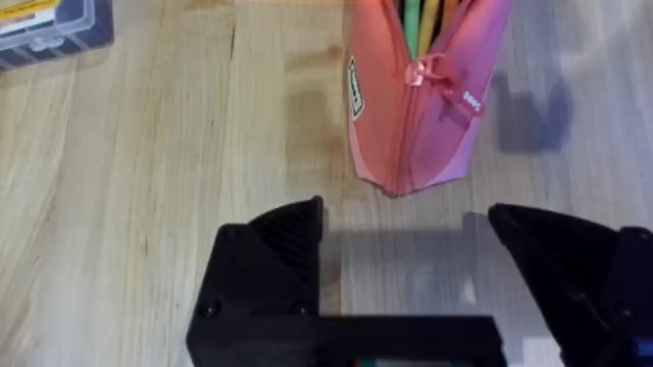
Looking at the surface at x=139, y=45 and the surface at x=368, y=20, the camera sits closer to the surface at x=368, y=20.
Measured from the camera, the surface at x=41, y=158 is 12.0 inches away.
From where the picture was taken, the surface at x=117, y=209 is about 11.3 inches away.
From the lens, the surface at x=381, y=46 is about 8.5 inches away.
